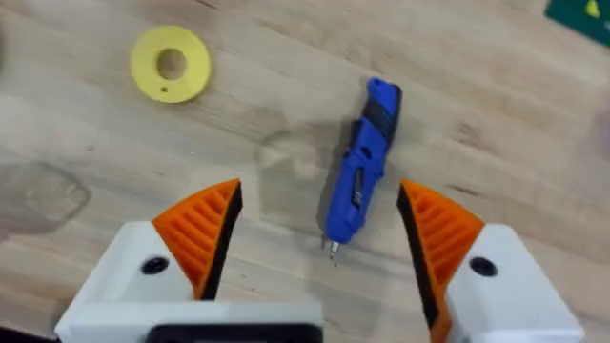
Q: The blue screwdriver at (x=374, y=128): how wide (metres)?
A: 0.05 m.
Q: longest dimension the blue screwdriver at (x=374, y=128)
Give it in metres.
A: 0.20 m.
